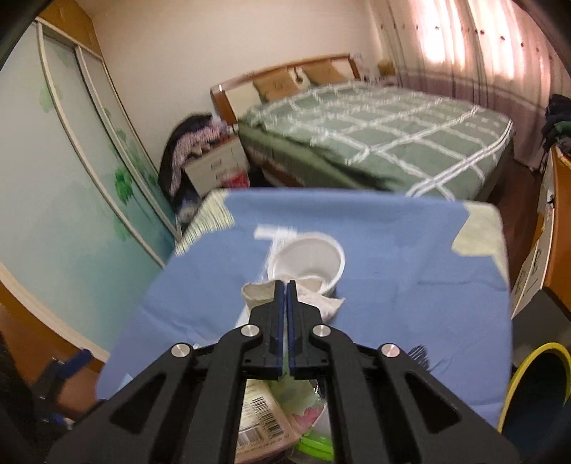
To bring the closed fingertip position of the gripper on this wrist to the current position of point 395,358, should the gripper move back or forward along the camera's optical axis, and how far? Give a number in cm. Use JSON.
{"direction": "back", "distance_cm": 7.0}

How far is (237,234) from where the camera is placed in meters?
0.42

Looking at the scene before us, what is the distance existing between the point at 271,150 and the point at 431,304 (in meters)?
1.39

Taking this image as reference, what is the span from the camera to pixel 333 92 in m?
1.86

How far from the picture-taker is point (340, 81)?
79.67 inches

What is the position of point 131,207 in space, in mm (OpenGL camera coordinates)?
(-905, 153, -1071)

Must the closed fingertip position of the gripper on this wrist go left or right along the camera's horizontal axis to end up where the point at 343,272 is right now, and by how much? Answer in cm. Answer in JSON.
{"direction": "right", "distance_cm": 8.2}

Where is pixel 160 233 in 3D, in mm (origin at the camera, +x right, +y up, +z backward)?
(-899, -3, -1427)

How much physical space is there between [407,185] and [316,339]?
28.20 inches

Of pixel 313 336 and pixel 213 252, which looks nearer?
pixel 313 336

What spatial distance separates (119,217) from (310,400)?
1.02 m

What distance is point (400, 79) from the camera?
86.31 inches

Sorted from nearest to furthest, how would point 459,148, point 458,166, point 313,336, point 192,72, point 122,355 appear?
point 313,336
point 122,355
point 458,166
point 459,148
point 192,72

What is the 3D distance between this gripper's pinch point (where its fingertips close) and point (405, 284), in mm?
199

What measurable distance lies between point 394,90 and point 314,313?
98.96 inches

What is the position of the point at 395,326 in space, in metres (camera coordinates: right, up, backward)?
(0.132, -0.109, -0.217)

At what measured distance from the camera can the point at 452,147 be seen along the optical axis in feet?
2.43

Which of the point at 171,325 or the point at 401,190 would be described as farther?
the point at 401,190

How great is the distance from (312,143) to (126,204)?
43.37 inches

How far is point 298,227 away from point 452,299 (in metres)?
0.27

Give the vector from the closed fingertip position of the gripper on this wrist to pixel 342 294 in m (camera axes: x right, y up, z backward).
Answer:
(0.075, -0.043, -0.141)

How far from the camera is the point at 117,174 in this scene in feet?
3.39

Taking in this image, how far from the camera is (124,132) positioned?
1372mm

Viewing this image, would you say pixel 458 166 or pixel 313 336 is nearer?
pixel 313 336

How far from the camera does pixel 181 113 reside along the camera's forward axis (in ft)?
5.93

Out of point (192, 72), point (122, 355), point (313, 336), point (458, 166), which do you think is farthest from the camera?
point (192, 72)

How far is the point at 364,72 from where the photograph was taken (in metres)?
2.34
